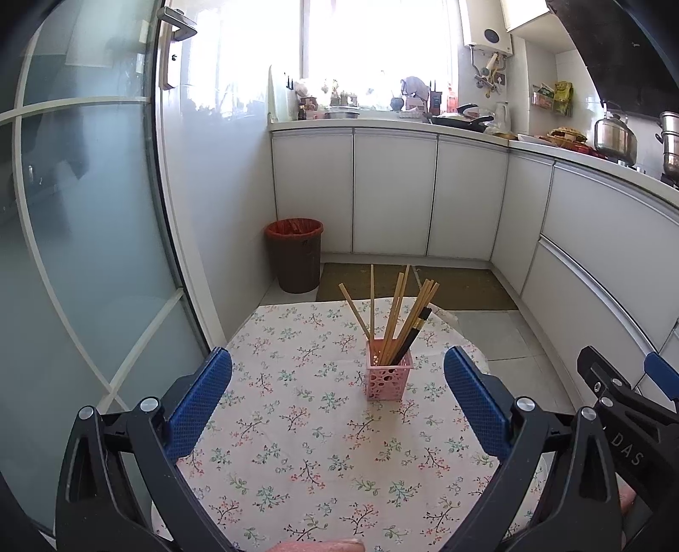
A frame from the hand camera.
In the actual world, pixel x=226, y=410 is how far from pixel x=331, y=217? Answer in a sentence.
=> That's roughly 41.8in.
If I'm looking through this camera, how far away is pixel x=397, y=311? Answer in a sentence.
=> That's 17.6in.
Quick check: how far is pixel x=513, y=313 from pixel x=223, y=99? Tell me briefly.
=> Best guess: 58.3in.
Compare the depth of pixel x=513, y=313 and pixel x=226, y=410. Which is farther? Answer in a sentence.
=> Pixel x=513, y=313 is deeper.
